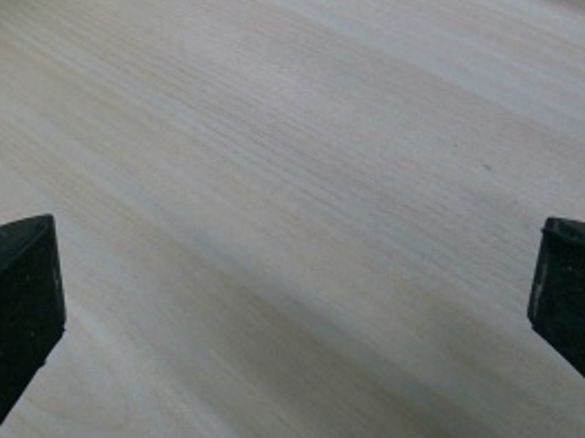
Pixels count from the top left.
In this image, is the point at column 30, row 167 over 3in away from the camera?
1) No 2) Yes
2) Yes

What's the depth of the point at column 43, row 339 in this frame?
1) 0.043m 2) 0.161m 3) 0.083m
3) 0.083m

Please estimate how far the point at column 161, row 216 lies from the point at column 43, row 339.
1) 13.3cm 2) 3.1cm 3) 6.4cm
3) 6.4cm

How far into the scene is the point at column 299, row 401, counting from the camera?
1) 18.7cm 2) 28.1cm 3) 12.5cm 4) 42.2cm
3) 12.5cm

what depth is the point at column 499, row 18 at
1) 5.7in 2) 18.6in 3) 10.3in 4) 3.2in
1) 5.7in

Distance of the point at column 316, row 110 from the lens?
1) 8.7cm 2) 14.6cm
2) 14.6cm

